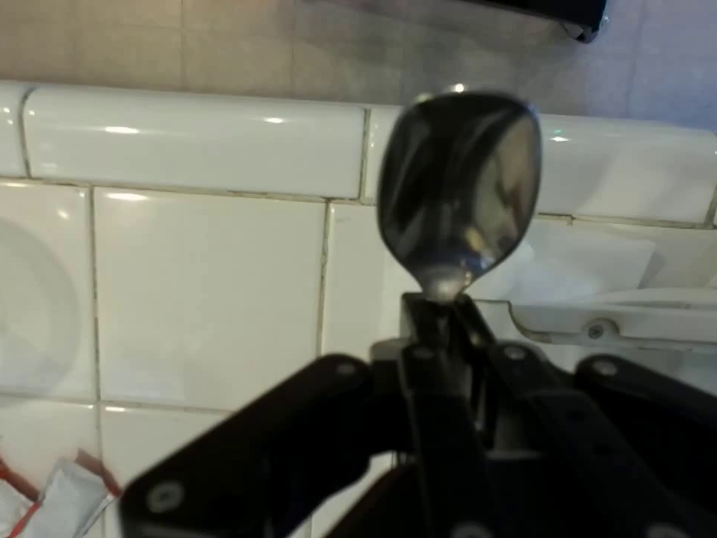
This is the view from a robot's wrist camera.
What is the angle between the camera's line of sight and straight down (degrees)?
around 14°
